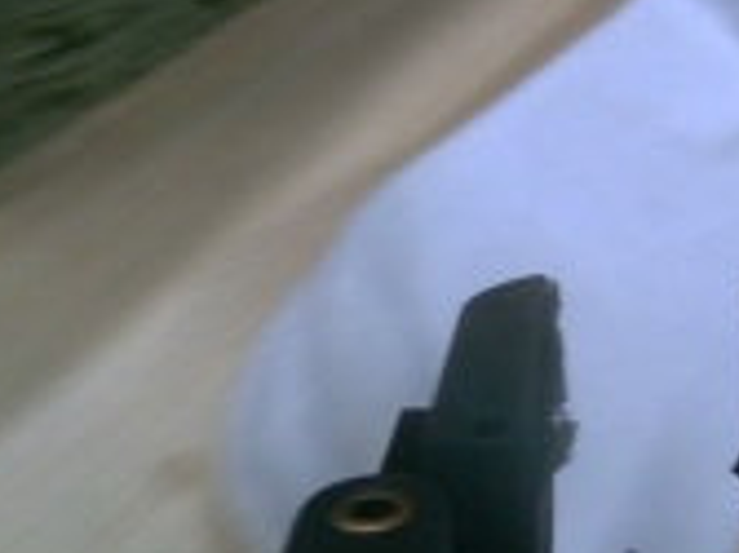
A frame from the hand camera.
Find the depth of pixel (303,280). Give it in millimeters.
155 mm
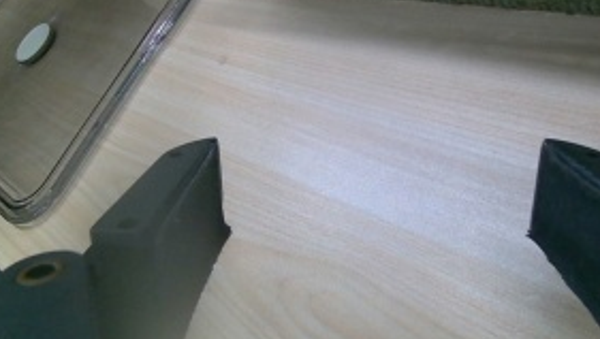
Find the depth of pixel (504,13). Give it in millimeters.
162 mm
